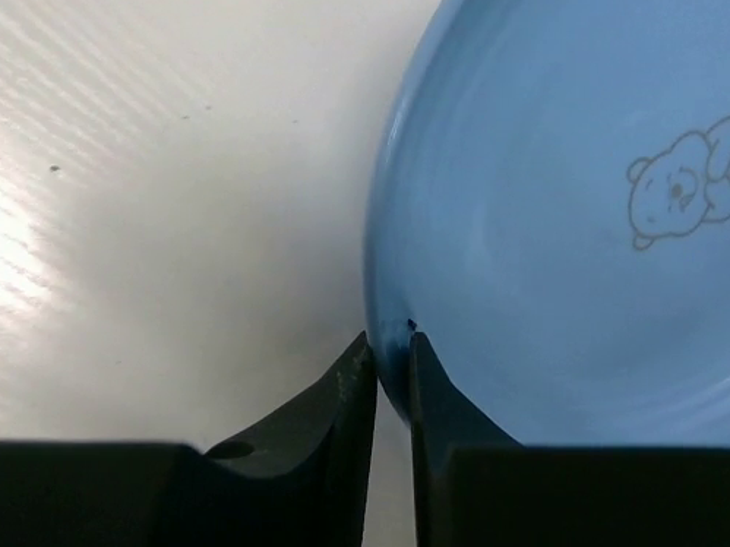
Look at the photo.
Q: Could you figure out which of the surface at (726, 278) and the surface at (209, 395) is farther away?
A: surface at (726, 278)
Q: What distance is the surface at (92, 176) from the camera at? Answer in millimeters. Leave out the unit.
A: 131
Q: How far is the surface at (209, 395) located from the surface at (54, 342)? Answer in millimeters. Leave out the unit.
A: 36
Q: Can you tell how far the surface at (145, 337) is from the camera? Answer in millimeters. Leave out the unit.
A: 137
Q: How far into the scene is the surface at (54, 342), counting from the camera? Answer in millimeters. Leave out the unit.
A: 130
Q: What distance is the surface at (442, 284) from the camera at? Answer in millimeters. Leave out the unit.
A: 144
Q: what is distance between the surface at (653, 158) and the surface at (442, 284)
Answer in millimeters. Leave out the unit.
A: 65
Q: please estimate depth for the surface at (653, 158)
Answer in millimeters. Leave out the unit.
A: 145
